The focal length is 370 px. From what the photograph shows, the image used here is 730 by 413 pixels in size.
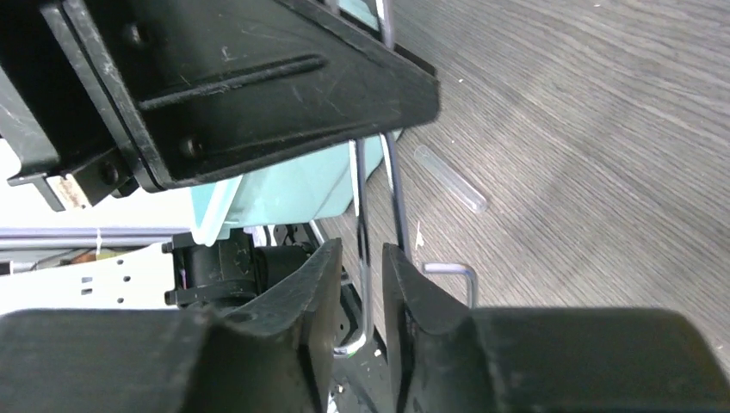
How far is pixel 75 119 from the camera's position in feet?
0.297

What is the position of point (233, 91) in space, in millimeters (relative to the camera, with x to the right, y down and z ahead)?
(-36, -31, 99)

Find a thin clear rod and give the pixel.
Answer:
(449, 177)

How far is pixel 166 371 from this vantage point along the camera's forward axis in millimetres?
32

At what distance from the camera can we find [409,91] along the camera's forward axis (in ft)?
0.342

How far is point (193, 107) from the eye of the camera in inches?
3.94

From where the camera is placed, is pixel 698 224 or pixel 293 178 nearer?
pixel 698 224

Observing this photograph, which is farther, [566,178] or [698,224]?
[566,178]

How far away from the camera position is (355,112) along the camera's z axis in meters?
0.105

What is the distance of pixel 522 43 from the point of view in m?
0.238

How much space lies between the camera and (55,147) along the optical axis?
0.085 metres

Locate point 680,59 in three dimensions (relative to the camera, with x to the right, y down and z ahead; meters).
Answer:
(0.148, -0.070, 0.174)

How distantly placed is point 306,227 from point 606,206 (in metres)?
0.323

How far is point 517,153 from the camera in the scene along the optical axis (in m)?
0.239

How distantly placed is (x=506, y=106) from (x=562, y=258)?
0.342 feet

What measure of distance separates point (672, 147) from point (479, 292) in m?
0.139

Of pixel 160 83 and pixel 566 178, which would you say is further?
pixel 566 178
